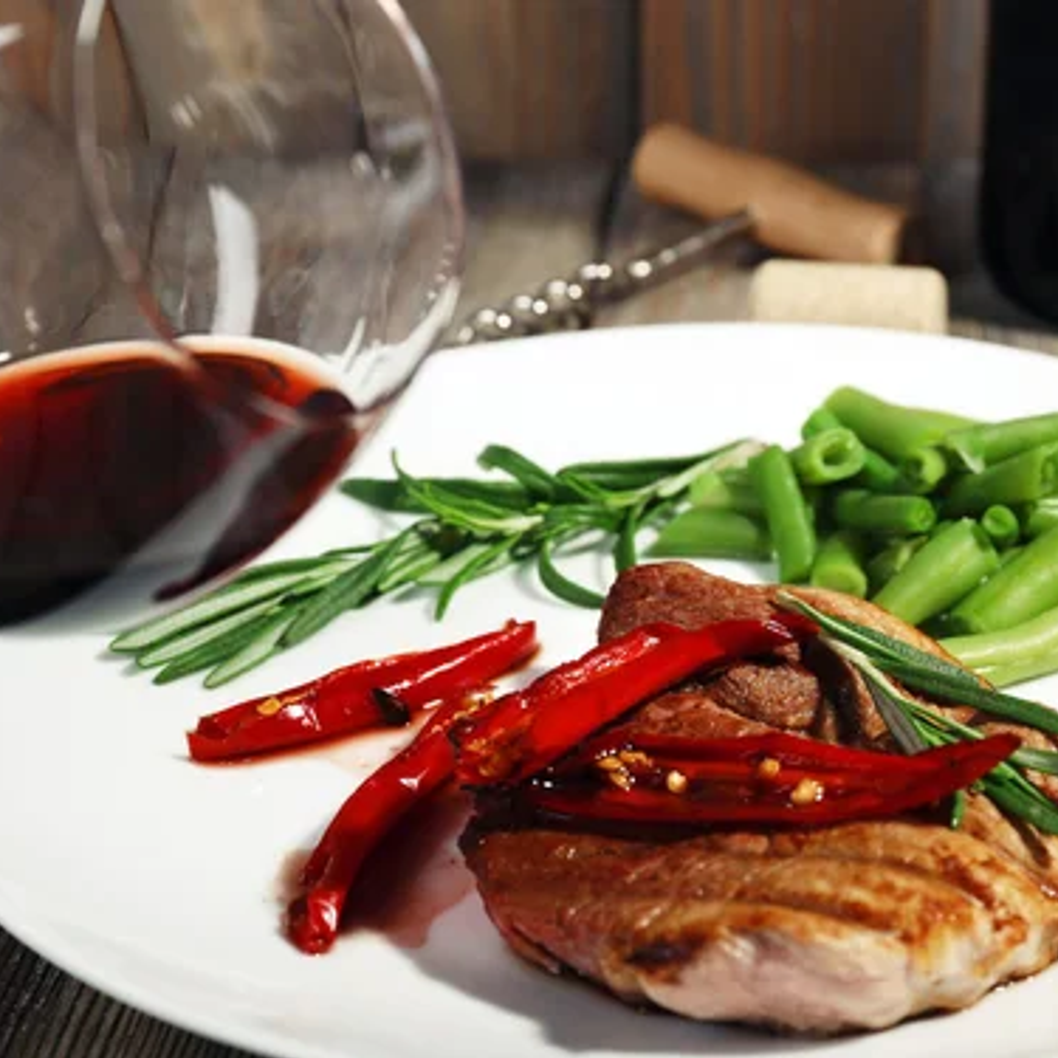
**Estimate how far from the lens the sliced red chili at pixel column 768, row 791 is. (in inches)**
approx. 20 inches

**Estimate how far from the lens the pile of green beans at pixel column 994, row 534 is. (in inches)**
approx. 24 inches

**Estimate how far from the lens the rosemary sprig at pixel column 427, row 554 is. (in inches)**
approx. 24 inches

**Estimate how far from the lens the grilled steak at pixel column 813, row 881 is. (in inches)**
approx. 19 inches

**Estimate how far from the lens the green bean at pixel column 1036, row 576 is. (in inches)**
approx. 24 inches

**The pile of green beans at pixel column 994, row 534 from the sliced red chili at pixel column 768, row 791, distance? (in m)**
approx. 0.13 metres

